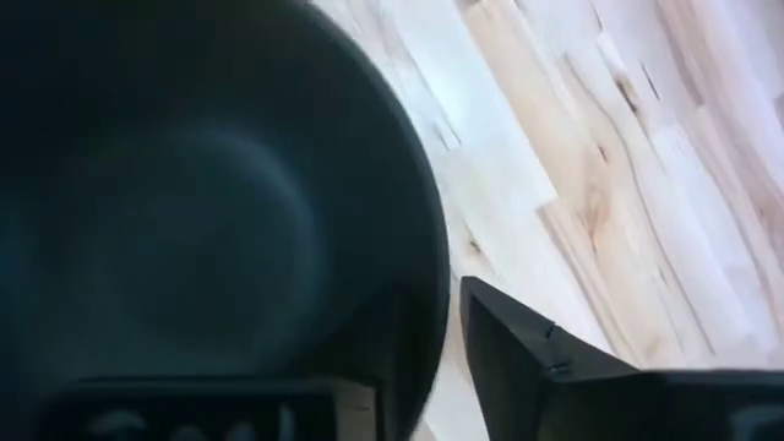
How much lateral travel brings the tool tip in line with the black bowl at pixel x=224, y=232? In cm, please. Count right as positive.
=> -7.6
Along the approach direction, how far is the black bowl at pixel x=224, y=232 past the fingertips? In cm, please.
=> 4.7
